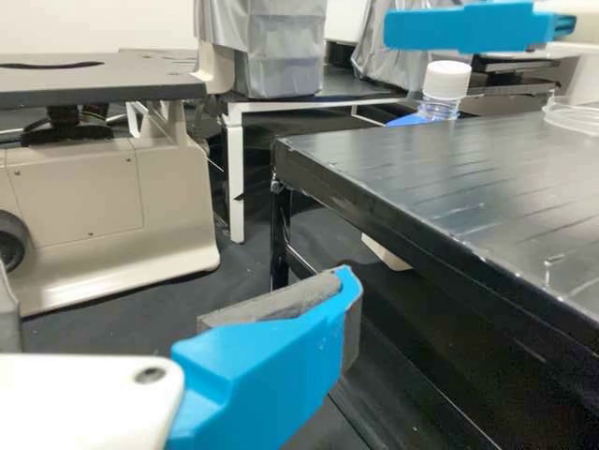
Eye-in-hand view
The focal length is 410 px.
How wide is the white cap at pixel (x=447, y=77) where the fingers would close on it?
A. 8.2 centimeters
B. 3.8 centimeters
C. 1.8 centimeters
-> B
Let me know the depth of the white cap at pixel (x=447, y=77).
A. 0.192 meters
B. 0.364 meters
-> B
